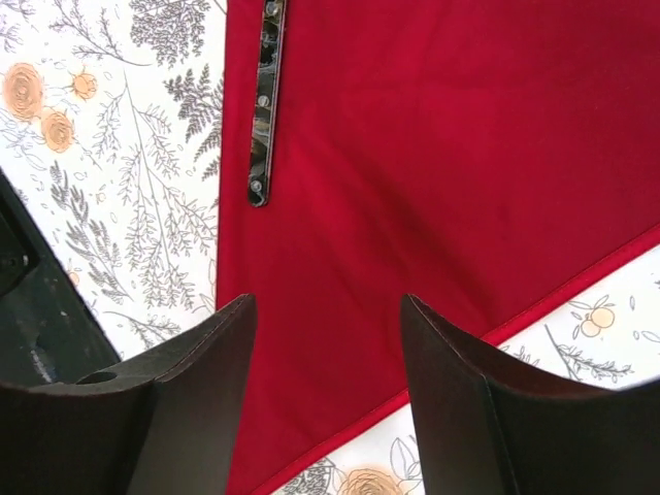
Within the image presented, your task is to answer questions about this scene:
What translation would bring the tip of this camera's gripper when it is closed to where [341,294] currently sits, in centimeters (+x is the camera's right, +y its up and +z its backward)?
(0.8, -0.5, -8.0)

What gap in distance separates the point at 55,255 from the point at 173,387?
11.15 inches

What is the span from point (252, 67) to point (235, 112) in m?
0.027

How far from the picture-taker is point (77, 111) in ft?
0.890

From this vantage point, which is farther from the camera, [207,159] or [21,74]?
[21,74]

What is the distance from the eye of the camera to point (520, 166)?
7.61 inches

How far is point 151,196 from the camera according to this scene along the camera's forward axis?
26.2 cm

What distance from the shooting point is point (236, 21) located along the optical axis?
226mm

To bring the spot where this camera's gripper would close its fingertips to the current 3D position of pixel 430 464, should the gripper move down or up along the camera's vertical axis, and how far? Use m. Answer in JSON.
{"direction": "down", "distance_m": 0.036}

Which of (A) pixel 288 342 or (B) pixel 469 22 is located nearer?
(B) pixel 469 22

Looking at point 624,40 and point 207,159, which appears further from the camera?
point 207,159

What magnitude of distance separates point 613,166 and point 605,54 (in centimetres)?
4.9

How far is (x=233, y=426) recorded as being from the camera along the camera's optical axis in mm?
118

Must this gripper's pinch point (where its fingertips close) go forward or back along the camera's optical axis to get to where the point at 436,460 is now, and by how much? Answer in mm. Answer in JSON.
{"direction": "back", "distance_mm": 51}

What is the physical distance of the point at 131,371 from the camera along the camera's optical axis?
0.256ft

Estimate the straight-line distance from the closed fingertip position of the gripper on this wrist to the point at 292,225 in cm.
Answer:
9.2

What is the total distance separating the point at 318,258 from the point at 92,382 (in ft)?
0.541

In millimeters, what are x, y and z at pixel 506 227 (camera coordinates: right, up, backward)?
(87, 12, -199)

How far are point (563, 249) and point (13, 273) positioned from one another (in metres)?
0.368

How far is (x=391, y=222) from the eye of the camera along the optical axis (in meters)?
0.216

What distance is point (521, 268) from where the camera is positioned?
0.199 m

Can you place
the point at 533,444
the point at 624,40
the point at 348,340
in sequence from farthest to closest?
the point at 348,340 > the point at 624,40 > the point at 533,444

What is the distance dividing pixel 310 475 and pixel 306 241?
0.148 metres

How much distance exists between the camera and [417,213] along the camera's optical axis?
211 millimetres

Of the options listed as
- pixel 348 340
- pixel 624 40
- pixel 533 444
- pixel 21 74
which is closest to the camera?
pixel 533 444

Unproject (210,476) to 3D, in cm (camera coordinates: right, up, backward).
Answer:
(-2.8, -5.4, -9.5)

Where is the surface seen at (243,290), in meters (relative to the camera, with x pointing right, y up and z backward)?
(-0.053, -0.023, -0.248)
